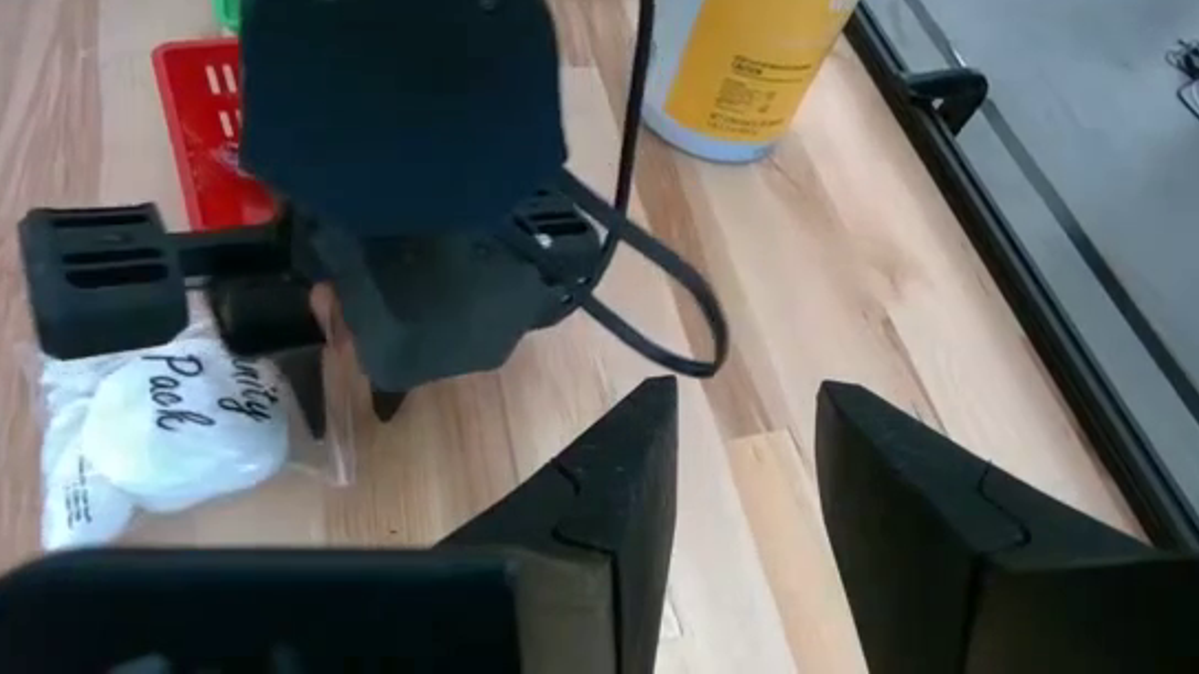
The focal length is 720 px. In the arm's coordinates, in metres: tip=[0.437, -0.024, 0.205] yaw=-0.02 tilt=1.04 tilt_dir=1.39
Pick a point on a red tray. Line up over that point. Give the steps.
Red tray: at (197, 64)
Where the gripper would land: (552, 661)
Error right in the picture ≈ -0.197 m
Error up in the picture ≈ 0.224 m
Picture right, in the arm's axes = (cos(yaw), sin(yaw)) = (cos(-0.02), sin(-0.02)) = (1.000, -0.020)
Picture up, in the arm's axes = (-sin(yaw), cos(yaw)) = (0.020, 1.000)
Move = error right * picture right + error up * picture up = -0.197 * (1.000, -0.020) + 0.224 * (0.020, 1.000) = (-0.193, 0.228) m
New position = tip + move = (0.437, -0.024) + (-0.193, 0.228) = (0.244, 0.204) m
Distance to move = sqrt((-0.193)^2 + 0.228^2) = 0.299 m
Lined up already (within 0.02 m)? 0.299 >= 0.02, so no
